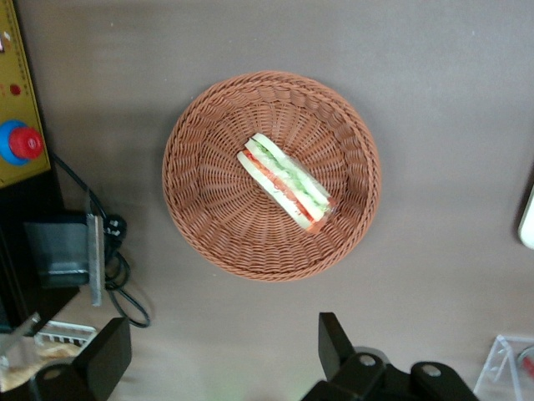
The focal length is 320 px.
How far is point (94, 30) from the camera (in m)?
0.428
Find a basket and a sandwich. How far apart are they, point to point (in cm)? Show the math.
Basket: pixel (200, 213), depth ≈ 48.8 cm
Sandwich: pixel (284, 182), depth ≈ 39.0 cm
Difference in the image plane ≈ 12.8 cm
Depth difference = 48.8 − 39.0 = 9.8 cm
Straight-line distance = √(difference in the image plane² + depth difference²) = √(12.8² + 9.8²) = 16.1 cm
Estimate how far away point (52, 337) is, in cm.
63.2
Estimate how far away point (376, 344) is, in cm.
58.4
